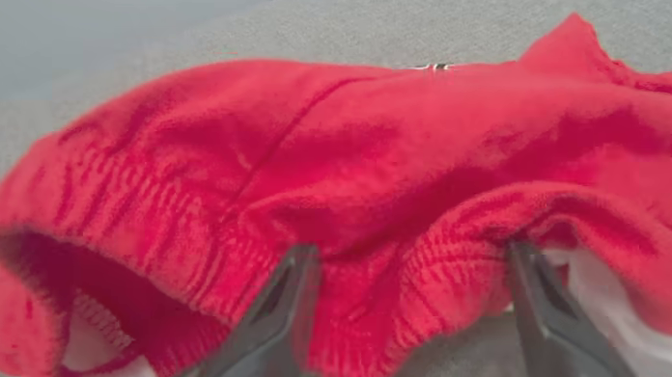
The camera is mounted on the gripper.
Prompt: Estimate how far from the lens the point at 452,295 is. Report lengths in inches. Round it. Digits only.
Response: 4

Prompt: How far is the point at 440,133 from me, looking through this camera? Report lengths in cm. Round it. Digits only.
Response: 10

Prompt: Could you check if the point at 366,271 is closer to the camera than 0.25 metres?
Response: yep

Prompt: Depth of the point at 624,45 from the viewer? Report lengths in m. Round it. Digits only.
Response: 0.23

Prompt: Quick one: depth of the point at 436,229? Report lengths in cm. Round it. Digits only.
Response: 10

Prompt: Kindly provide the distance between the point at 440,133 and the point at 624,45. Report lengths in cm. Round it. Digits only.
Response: 19

